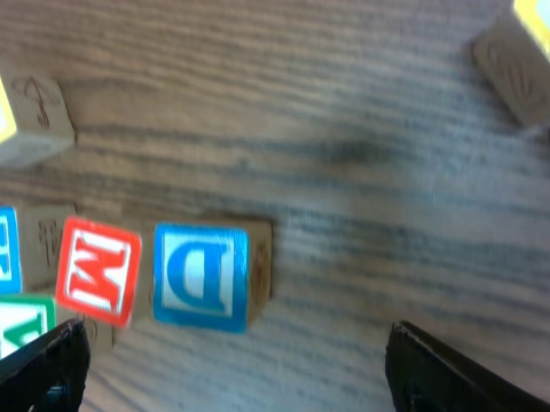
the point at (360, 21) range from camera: 12.6 centimetres
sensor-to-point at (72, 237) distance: 11.6 centimetres
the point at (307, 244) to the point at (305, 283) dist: 1.4 centimetres
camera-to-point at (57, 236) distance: 13.8 centimetres
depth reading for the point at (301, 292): 13.3 centimetres
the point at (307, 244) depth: 13.2 centimetres
